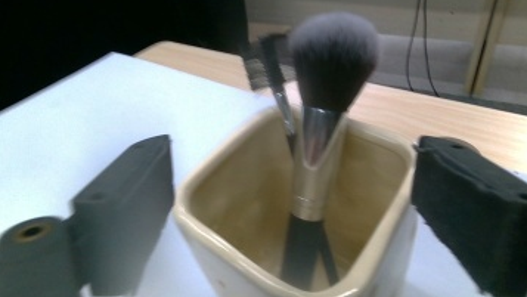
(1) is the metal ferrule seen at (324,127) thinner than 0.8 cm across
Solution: No.
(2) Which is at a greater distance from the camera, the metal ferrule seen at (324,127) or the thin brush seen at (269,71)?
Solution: thin brush
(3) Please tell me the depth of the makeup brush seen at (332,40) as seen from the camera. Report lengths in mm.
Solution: 118
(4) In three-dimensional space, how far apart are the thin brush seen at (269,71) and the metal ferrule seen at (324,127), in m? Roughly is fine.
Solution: 0.04
